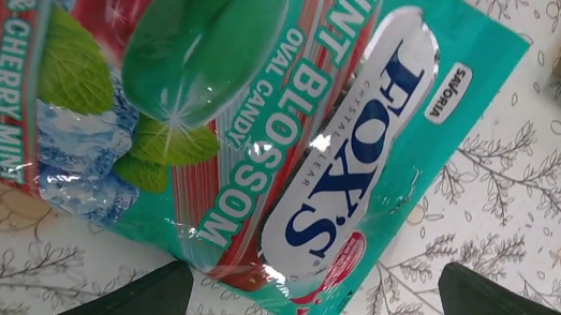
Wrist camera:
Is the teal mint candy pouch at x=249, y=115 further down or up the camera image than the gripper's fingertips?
up

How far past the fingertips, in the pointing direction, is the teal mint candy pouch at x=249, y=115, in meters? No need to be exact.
approximately 0.02 meters

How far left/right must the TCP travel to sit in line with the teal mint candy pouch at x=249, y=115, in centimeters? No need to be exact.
left: 2 centimeters

